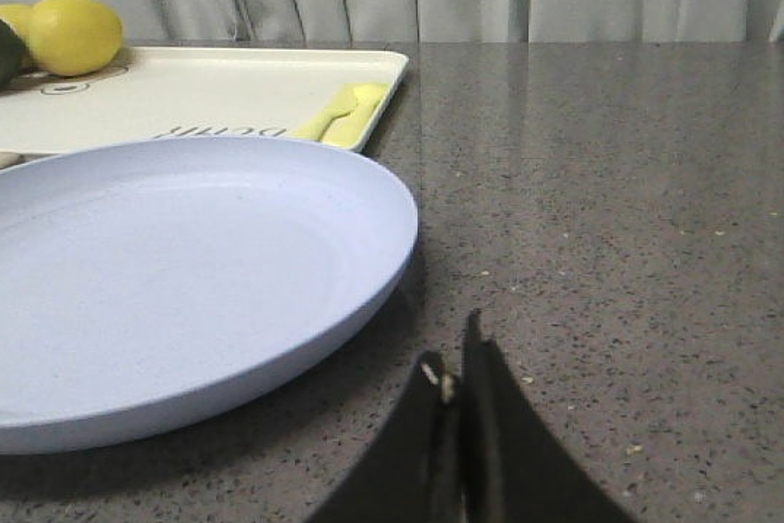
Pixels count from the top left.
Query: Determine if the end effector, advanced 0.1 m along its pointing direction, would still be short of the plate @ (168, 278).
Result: yes
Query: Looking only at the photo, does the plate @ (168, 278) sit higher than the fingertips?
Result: yes
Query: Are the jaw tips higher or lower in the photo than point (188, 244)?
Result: lower
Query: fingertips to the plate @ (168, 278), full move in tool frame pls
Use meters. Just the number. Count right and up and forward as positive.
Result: [-0.124, -0.068, 0.184]
